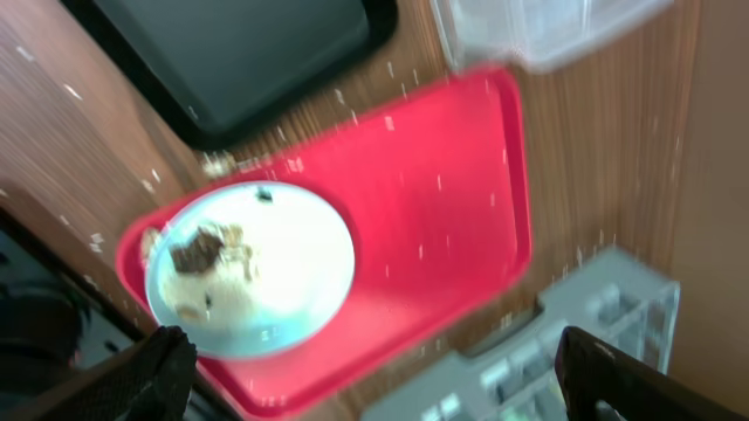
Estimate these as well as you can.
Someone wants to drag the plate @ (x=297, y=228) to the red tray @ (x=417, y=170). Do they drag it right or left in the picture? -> right
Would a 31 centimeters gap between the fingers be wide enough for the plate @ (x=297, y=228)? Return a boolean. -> true
